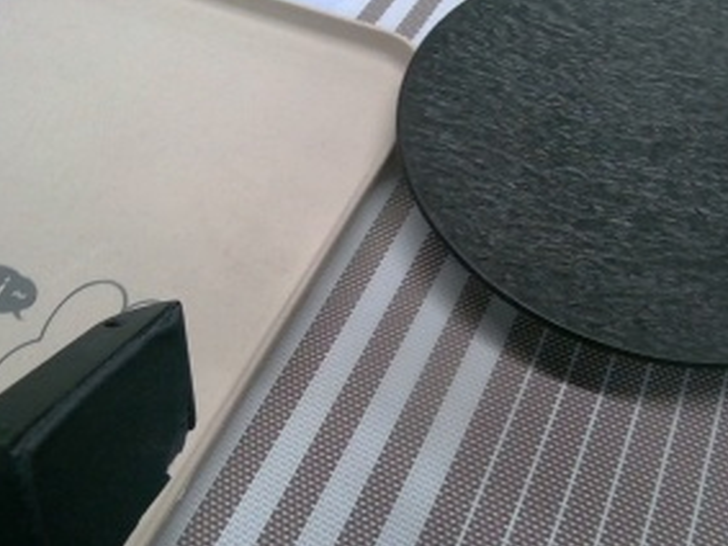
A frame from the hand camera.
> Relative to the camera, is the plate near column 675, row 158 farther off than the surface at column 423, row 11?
No.
